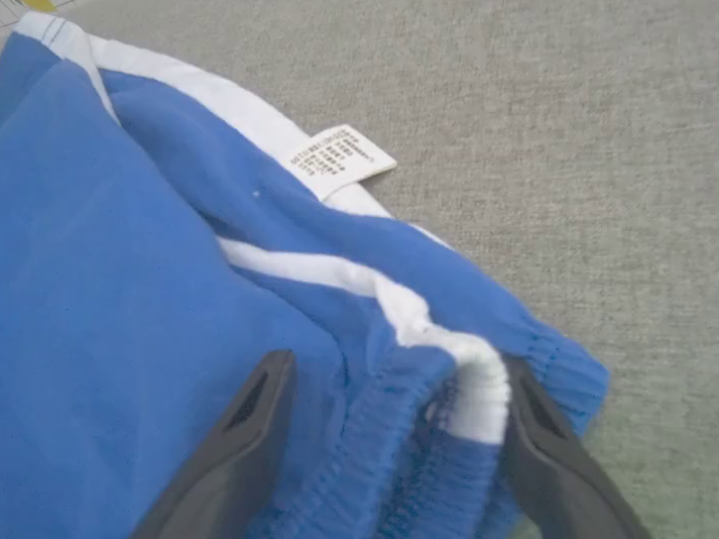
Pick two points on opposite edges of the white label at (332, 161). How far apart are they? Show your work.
True span ≈ 2.4 cm
Edge pixels: (297, 177), (372, 143)
Span in the image = √((372 − 297)² + (177 − 143)²) = 82 px
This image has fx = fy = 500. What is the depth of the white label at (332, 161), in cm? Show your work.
Distance from the camera = focal length × true span ÷ span in the image = 500 × 2.4 ÷ 82 = 14.6 cm
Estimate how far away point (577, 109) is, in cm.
12.7
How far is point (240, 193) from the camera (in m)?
0.143
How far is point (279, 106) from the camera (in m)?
0.169
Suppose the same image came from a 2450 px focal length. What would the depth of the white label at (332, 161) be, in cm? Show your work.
Distance from the camera = focal length × true span ÷ span in the image = 2450 × 2.4 ÷ 82 = 71.7 cm
